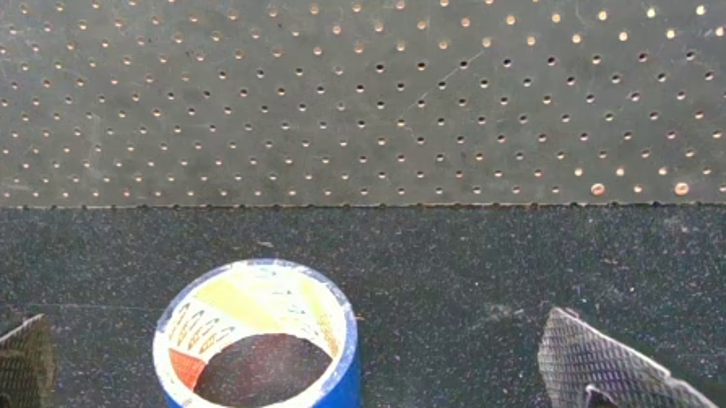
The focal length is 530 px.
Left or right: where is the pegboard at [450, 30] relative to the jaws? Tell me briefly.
Looks like right.

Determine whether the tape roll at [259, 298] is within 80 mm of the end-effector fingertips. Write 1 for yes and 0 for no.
0

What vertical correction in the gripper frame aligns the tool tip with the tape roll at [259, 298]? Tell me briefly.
It's 122 mm down in the gripper's frame.

